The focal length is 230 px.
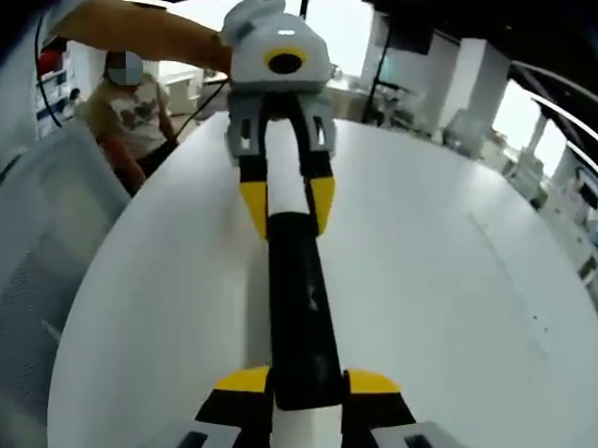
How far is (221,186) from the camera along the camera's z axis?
1.011 ft

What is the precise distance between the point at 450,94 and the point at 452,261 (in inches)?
142.25

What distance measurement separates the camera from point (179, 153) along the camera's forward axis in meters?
0.387

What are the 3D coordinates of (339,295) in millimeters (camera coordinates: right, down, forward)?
(36, 63, 196)

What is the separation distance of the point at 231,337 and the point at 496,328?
287 mm

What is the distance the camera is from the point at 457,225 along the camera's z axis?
315 millimetres

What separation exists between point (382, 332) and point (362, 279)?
0.057 m

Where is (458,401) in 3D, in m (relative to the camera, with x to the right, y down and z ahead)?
(0.139, 0.147, 0.117)

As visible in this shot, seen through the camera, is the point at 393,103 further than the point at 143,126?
Yes

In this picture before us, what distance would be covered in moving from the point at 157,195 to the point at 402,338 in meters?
0.343

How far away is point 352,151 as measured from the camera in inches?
18.24

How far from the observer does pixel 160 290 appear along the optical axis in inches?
6.94

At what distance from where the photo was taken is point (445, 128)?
1885 mm

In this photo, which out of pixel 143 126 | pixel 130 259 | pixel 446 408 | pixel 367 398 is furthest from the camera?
pixel 143 126

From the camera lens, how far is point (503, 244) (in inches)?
12.01

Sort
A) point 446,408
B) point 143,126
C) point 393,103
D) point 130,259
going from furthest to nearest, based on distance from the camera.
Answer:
point 393,103
point 143,126
point 130,259
point 446,408

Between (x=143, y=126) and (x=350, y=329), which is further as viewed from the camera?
(x=143, y=126)

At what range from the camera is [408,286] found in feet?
0.693

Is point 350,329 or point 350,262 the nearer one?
point 350,329

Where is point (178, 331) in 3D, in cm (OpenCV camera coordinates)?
(-9.7, 8.2, 15.1)

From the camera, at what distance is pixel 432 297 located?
20.2 centimetres

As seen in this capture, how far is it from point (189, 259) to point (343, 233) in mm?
169

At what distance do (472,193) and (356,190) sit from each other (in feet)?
1.130
